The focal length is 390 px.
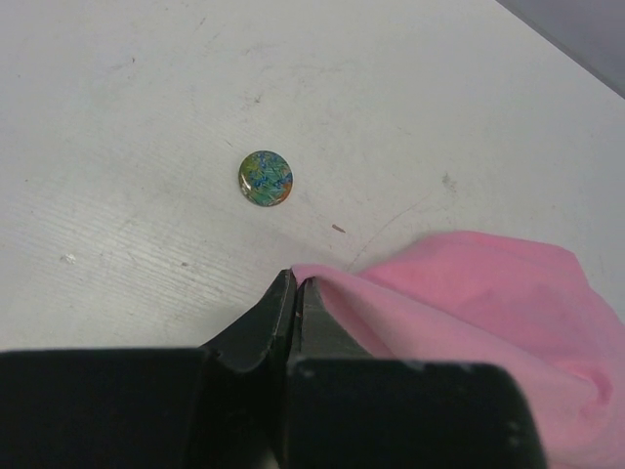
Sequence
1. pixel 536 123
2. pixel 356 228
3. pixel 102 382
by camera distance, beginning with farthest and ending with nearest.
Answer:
pixel 536 123, pixel 356 228, pixel 102 382

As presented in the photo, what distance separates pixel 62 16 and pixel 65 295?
0.654ft

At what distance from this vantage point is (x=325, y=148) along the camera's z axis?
1.070 ft

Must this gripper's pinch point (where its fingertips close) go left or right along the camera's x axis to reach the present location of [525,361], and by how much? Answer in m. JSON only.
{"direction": "right", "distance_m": 0.149}

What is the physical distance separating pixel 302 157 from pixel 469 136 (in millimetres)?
187

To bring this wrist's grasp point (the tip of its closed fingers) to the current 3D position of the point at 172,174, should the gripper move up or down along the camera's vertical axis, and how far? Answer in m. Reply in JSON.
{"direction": "up", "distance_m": 0.064}

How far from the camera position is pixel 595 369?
0.901 ft

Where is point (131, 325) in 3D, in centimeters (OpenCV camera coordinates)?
(-11.7, 5.7, 24.8)

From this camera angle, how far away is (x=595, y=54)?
0.49 meters

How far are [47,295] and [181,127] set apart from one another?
0.14m

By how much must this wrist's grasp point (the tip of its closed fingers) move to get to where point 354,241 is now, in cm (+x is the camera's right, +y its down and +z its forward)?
(4.2, -1.5, 16.9)

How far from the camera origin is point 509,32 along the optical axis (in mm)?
446

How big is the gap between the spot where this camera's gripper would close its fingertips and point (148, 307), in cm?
14.9

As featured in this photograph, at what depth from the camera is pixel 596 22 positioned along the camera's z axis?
463mm

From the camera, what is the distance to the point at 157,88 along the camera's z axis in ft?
0.94

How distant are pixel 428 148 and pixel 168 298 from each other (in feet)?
0.88

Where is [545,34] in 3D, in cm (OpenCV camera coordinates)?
(29.7, -25.8, 48.0)

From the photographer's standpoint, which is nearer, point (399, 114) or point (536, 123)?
point (399, 114)

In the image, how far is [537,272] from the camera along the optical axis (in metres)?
0.32

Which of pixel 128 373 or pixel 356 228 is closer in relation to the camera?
pixel 128 373

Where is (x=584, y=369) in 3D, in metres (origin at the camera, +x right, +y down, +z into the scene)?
(0.198, 0.095, 0.274)

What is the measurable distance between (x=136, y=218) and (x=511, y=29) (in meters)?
0.47

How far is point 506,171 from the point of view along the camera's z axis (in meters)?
0.40

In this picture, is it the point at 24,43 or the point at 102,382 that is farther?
the point at 24,43

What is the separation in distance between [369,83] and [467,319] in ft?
0.74

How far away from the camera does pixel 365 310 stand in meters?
0.23

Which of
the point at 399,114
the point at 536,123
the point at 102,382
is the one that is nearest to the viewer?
the point at 102,382
